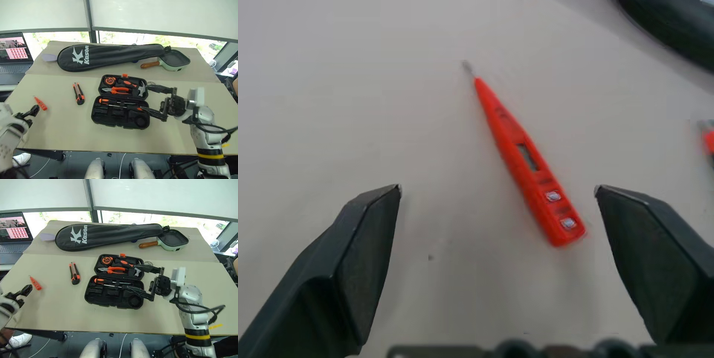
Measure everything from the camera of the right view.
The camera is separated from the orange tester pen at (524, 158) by 14.4 cm.
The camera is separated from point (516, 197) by 13.6 cm.
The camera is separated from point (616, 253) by 8.9 cm.
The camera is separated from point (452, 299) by 10.6 cm.
